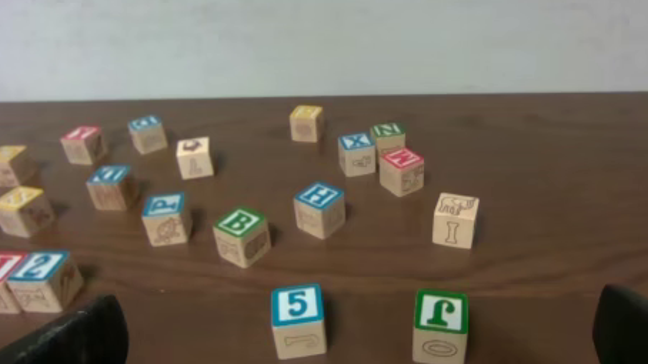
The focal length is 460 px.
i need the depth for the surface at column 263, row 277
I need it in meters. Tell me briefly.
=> 0.345 m.
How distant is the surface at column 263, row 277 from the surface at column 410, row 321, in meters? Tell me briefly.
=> That's roughly 0.112 m.
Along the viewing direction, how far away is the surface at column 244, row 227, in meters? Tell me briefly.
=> Roughly 0.346 m.
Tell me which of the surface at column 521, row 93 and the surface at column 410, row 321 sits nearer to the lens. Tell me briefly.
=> The surface at column 410, row 321, it seems.
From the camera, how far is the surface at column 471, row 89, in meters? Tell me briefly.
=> 0.598 m from the camera.
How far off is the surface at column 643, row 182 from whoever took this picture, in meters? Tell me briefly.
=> Roughly 0.405 m.
